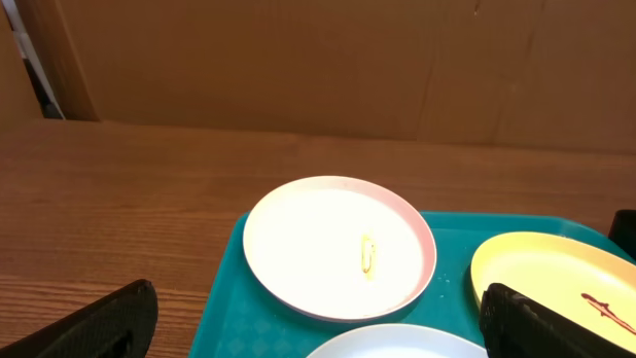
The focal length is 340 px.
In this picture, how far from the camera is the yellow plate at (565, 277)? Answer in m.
Estimated at 0.323 meters.
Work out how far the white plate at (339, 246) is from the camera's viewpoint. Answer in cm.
Depth: 34.3 centimeters.
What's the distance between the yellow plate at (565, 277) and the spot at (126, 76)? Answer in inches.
That's roughly 28.4 inches.
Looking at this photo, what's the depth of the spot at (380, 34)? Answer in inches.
The depth is 20.6 inches.
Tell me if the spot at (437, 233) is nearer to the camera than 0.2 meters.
No
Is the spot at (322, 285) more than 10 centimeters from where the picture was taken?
Yes
